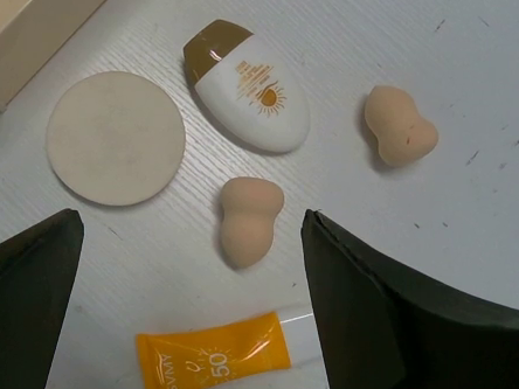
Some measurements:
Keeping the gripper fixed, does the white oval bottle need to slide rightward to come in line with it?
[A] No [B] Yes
A
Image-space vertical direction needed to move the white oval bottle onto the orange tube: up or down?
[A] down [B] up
A
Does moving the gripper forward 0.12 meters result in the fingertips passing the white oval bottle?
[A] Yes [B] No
B
